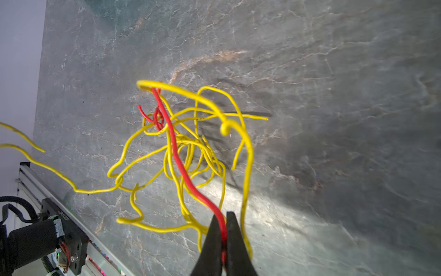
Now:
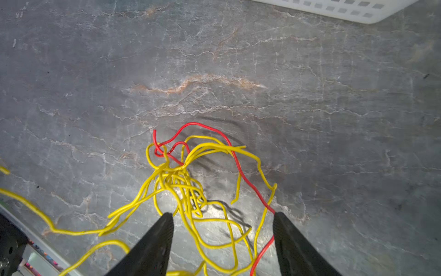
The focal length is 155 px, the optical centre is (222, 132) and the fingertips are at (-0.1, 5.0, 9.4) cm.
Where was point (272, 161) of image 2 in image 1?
[267, 128]
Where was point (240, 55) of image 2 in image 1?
[217, 29]
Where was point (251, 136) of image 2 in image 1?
[241, 107]
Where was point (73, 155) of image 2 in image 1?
[105, 164]
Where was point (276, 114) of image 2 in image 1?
[263, 75]
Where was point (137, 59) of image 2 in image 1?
[136, 68]
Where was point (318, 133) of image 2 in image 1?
[315, 82]
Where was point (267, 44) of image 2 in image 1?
[242, 7]
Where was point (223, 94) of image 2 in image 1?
[208, 73]
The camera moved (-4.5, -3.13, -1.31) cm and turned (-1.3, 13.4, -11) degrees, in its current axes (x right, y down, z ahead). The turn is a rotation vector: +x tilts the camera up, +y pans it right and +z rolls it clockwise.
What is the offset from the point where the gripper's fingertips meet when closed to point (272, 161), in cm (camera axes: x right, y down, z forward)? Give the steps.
Same point in image 1: (267, 128)
Lens distortion: small
With the camera's turn undone = (267, 128) rotated by (1.3, -13.4, 11) degrees = (230, 130)
Disparity in x = 230 - 272 = -42 px
Pixels from centre = 230 - 222 = 8 px
Depth = (focal length * move right - pixels from centre * move ahead) / disparity = (155 * (-4.5) - 8 * (-1.31)) / (-42) = (-697.5 - (-10.48)) / (-42) = -687.02 / (-42) = 16.4 cm
Right of the camera ~ 5.2 cm
Down from the camera ~ 2.9 cm
From the fingertips = (right, down, depth) - fingertips = (5.2, 2.9, 16.4) - (-0.1, 5.0, 9.4) = (5.3, -2.1, 7.0) cm
Would closing now pinch that exact spot? no
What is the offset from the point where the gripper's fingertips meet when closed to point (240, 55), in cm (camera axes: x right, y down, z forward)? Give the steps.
Same point in image 1: (217, 29)
Lens distortion: small
With the camera's turn undone = (217, 29) rotated by (1.3, -13.4, 11) degrees = (201, 19)
Disparity in x = 201 - 240 = -39 px
Pixels from centre = 201 - 222 = -21 px
Depth = (focal length * move right - pixels from centre * move ahead) / disparity = (155 * (-4.5) - (-21) * (-1.31)) / (-39) = (-697.5 - 27.51) / (-39) = -725.01 / (-39) = 18.6 cm
Right of the camera ~ 2.1 cm
Down from the camera ~ -8.6 cm
From the fingertips = (right, down, depth) - fingertips = (2.1, -8.6, 18.6) - (-0.1, 5.0, 9.4) = (2.2, -13.6, 9.2) cm
Would closing now pinch that exact spot? no
